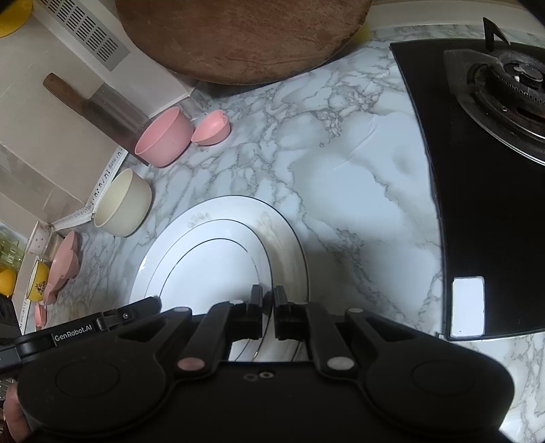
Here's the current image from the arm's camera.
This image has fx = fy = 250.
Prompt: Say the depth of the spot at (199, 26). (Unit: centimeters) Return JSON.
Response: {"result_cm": 27}

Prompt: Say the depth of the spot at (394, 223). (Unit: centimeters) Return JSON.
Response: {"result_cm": 18}

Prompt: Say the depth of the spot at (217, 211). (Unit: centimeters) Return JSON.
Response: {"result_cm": 21}

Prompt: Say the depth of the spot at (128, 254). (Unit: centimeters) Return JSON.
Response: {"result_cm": 35}

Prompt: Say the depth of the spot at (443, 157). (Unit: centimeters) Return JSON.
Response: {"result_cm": 17}

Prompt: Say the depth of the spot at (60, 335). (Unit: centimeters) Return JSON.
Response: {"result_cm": 12}

